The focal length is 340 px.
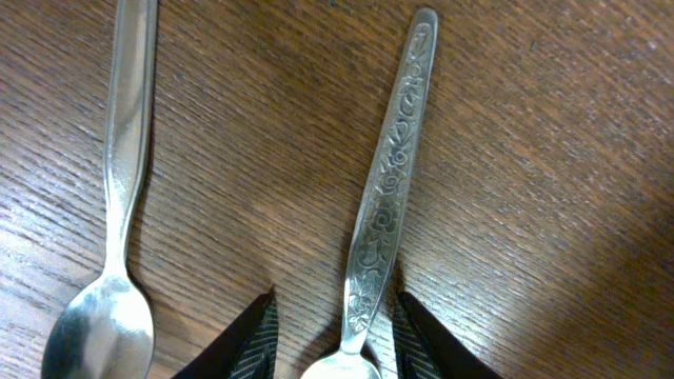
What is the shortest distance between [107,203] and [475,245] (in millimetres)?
98

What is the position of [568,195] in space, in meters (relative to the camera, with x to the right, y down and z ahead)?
(0.061, 0.001, 0.089)

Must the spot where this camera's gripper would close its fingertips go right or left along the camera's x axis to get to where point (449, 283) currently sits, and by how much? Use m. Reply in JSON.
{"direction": "right", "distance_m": 0.032}

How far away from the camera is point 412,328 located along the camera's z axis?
0.07 metres

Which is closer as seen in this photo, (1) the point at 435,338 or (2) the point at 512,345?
(1) the point at 435,338

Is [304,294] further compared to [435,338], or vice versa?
[304,294]

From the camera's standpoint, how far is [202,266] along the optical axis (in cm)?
9.4

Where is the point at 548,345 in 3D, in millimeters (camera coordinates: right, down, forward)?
(64, 47, 103)

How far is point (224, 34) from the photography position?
0.253ft

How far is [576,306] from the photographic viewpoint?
0.326 ft

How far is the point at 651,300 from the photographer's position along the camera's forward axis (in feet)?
0.33

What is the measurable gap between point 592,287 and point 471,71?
0.07 m

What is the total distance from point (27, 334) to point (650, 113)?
0.18 meters

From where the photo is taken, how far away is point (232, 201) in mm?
88

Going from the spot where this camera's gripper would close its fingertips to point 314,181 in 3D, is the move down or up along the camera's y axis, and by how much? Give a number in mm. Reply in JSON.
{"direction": "up", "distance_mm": 36}

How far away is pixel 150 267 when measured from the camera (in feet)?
0.31

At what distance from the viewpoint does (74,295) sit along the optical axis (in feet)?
0.31

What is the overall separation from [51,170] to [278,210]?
0.190ft

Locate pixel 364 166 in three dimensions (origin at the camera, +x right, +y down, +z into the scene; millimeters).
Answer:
(7, -6, 87)

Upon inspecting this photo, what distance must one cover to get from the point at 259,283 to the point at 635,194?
4.10 inches

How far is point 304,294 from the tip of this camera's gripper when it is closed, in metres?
0.01

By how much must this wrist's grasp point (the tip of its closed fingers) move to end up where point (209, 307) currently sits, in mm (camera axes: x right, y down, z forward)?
(-36, 0, 2)

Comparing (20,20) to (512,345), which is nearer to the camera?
(20,20)

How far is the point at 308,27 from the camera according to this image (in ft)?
0.25
